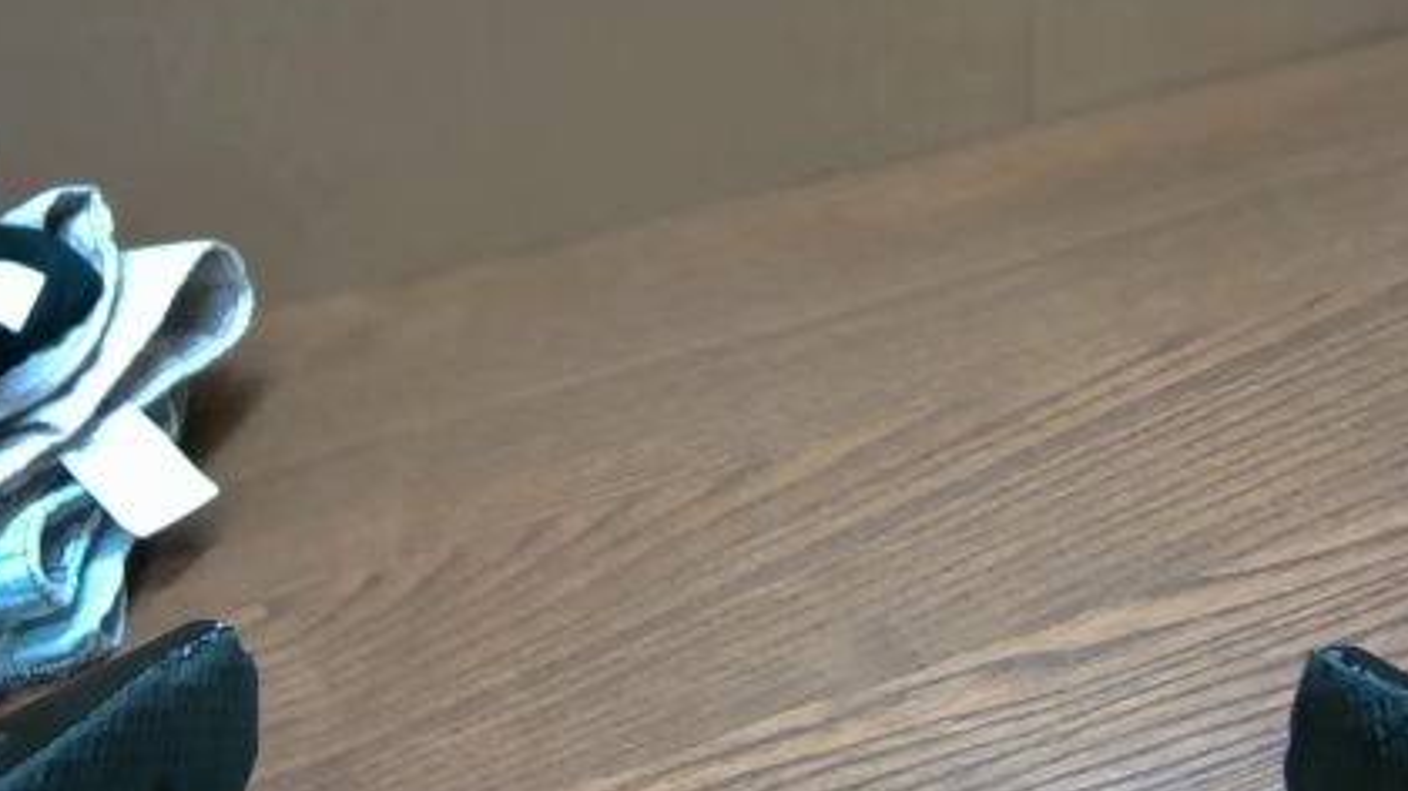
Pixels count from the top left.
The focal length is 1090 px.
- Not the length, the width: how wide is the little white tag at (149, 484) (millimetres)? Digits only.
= 43
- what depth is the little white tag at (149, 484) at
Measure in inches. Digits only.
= 15.4
